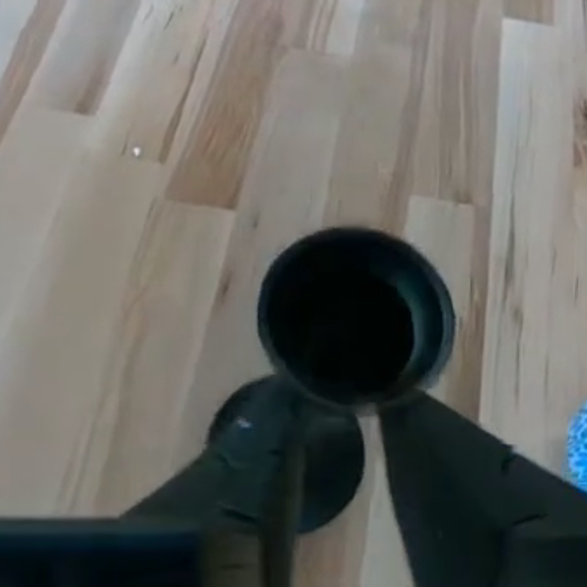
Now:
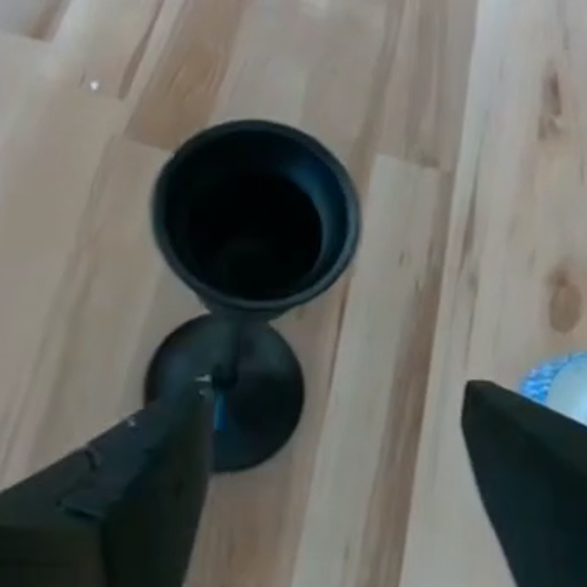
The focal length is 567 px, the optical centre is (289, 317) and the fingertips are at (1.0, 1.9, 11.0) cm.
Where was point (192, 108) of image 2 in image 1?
[228, 165]
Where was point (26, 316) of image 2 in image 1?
[83, 374]
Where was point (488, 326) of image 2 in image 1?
[536, 360]
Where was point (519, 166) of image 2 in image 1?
[556, 194]
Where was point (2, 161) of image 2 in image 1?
[55, 229]
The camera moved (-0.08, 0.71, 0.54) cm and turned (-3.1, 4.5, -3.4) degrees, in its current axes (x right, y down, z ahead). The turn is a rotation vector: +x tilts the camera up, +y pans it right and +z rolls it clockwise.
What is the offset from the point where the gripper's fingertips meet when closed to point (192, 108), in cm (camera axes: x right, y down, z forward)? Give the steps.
Same point in image 1: (228, 165)
Lens distortion: small
Without the rotation = (228, 165) rotated by (3.1, -4.5, 3.4) degrees = (191, 125)
Parallax in y = 125 - 108 = 17 px
Pixels from centre = 125 - 317 = -192 px
Depth = (focal length × move down - pixels from centre × move ahead) / parallax = (567 × 0.71 - (-192) × 0.54) / 17 = (402.57 - (-103.68)) / 17 = 506.25 / 17 = 29.8 cm
Right of the camera = (x - centre x) × depth / focal length = (192 - 289) × 29.8 / 567 = -5.1 cm
Down from the camera = (y - centre y) × depth / focal length = (108 - 317) × 29.8 / 567 = -11.0 cm
Offset = (right, down, depth) - fingertips = (-5.1, -11.0, 29.8) - (1.0, 1.9, 11.0) = (-6.1, -12.9, 18.8) cm
Would the fingertips close on that exact spot? no
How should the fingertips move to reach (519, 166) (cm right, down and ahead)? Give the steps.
Same point in image 1: (556, 194)
Lens distortion: small
Without the rotation = (556, 194) rotated by (3.1, -4.5, 3.4) degrees = (514, 181)
Parallax in y = 181 - 166 = 15 px
Pixels from centre = 181 - 317 = -136 px
Depth = (focal length × move down - pixels from centre × move ahead) / parallax = (567 × 0.71 - (-136) × 0.54) / 15 = (402.57 - (-73.44)) / 15 = 476.01 / 15 = 31.7 cm
Right of the camera ≈ 13.0 cm
Down from the camera ≈ -8.5 cm
Offset = (right, down, depth) - fingertips = (13.0, -8.5, 31.7) - (1.0, 1.9, 11.0) = (12.0, -10.4, 20.7) cm
Would the fingertips close on that exact spot? no
